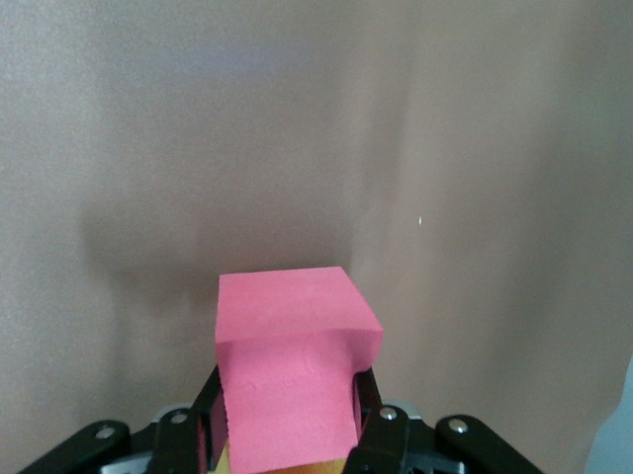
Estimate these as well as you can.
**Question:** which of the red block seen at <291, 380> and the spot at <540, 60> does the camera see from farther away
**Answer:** That would be the spot at <540, 60>.

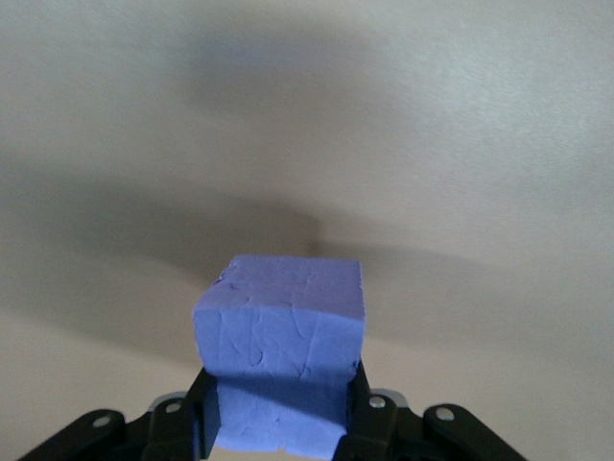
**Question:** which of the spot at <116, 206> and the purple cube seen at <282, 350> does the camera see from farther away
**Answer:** That would be the spot at <116, 206>.

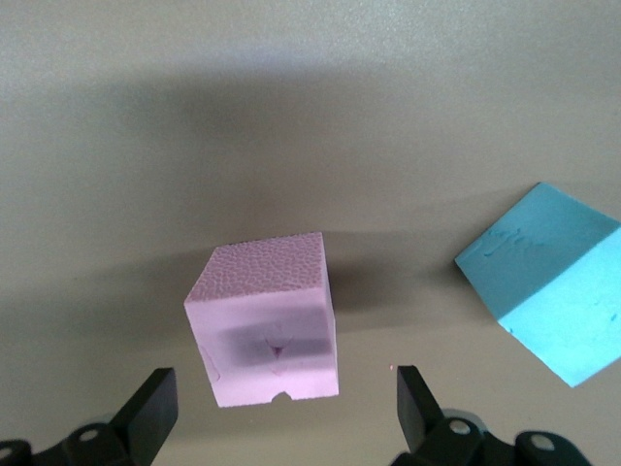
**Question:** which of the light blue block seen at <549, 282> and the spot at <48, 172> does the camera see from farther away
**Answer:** That would be the spot at <48, 172>.

